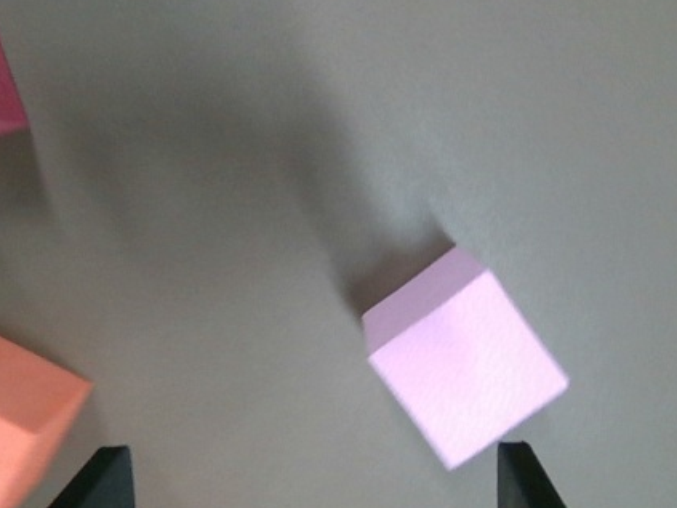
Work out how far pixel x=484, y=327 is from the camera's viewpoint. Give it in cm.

24.0 cm

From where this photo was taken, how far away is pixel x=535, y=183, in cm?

29.8 cm

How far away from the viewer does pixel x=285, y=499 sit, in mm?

319 mm

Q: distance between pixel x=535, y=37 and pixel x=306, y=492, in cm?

25.1 cm

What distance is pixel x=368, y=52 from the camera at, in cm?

28.8 cm

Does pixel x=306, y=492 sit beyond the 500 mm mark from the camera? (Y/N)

N

